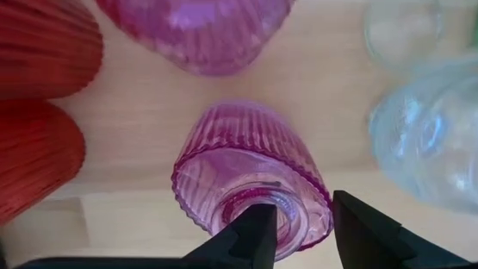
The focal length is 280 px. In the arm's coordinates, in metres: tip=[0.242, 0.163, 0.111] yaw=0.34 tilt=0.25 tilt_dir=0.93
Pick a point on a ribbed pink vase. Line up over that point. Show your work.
Ribbed pink vase: at (245, 166)
Going straight down, the gripper lands at: (269, 158)
Gap right in the image ≈ -0.023 m
Gap up in the image ≈ 0.014 m, ignoring height (the point only appears below the landing spot because of the viewpoint)
Image right, in the arm's axes = (cos(yaw), sin(yaw)) = (cos(0.34), sin(0.34)) = (0.943, 0.333)
Image up, in the arm's axes = (-sin(yaw), cos(yaw)) = (-0.333, 0.943)
Move = gap right × image right + gap up × image up = -0.023 × (0.943, 0.333) + 0.014 × (-0.333, 0.943) = (-0.026, 0.006) m
Target = tip + move = (0.242, 0.163) + (-0.026, 0.006) = (0.216, 0.169) m
Length of the move = √((-0.026)² + 0.006²) = 0.027 m
Lined up before the move (within 0.02 m)? 0.027 ≥ 0.02, so no
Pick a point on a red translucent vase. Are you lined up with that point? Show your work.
Red translucent vase: at (40, 135)
Going straight down, the gripper lands at: (269, 158)
Gap right in the image ≈ -0.115 m
Gap up in the image ≈ 0.024 m
Image right, in the arm's axes = (cos(yaw), sin(yaw)) = (cos(0.34), sin(0.34)) = (0.943, 0.333)
Image up, in the arm's axes = (-sin(yaw), cos(yaw)) = (-0.333, 0.943)
Move = gap right × image right + gap up × image up = -0.115 × (0.943, 0.333) + 0.024 × (-0.333, 0.943) = (-0.116, -0.016) m
Target = tip + move = (0.242, 0.163) + (-0.116, -0.016) = (0.126, 0.147) m
Length of the move = √((-0.116)² + (-0.016)²) = 0.117 m
Lined up (within 0.02 m)? 0.117 ≥ 0.02, so no
